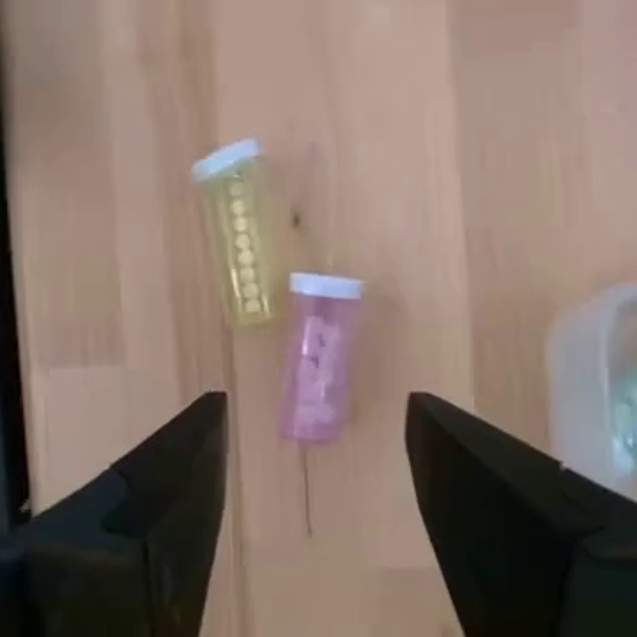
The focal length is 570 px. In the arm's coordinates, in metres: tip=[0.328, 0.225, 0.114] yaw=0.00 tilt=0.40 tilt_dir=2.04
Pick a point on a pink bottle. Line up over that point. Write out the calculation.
Pink bottle: at (324, 294)
Going straight down, the gripper lands at: (358, 365)
Error right in the picture ~ -0.012 m
Error up in the picture ~ 0.027 m
Picture right, in the arm's axes = (cos(yaw), sin(yaw)) = (cos(0.00), sin(0.00)) = (1.000, 0.000)
Picture up, in the arm's axes = (-sin(yaw), cos(yaw)) = (0.000, 1.000)
Move = error right * picture right + error up * picture up = -0.012 * (1.000, 0.000) + 0.027 * (0.000, 1.000) = (-0.012, 0.027) m
Target = tip + move = (0.328, 0.225) + (-0.012, 0.027) = (0.316, 0.252) m
Distance to move = sqrt((-0.012)**2 + 0.027**2) = 0.030 m
Lined up already (within 0.02 m)? 0.030 >= 0.02, so no
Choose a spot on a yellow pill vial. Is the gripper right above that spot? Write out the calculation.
Yellow pill vial: at (230, 170)
Going straight down, the gripper lands at: (358, 365)
Error right in the picture ~ -0.051 m
Error up in the picture ~ 0.078 m
Picture right, in the arm's axes = (cos(yaw), sin(yaw)) = (cos(0.00), sin(0.00)) = (1.000, 0.000)
Picture up, in the arm's axes = (-sin(yaw), cos(yaw)) = (0.000, 1.000)
Move = error right * picture right + error up * picture up = -0.051 * (1.000, 0.000) + 0.078 * (0.000, 1.000) = (-0.051, 0.078) m
Target = tip + move = (0.328, 0.225) + (-0.051, 0.078) = (0.277, 0.303) m
Distance to move = sqrt((-0.051)**2 + 0.078**2) = 0.093 m
Lined up (within 0.02 m)? 0.093 >= 0.02, so no
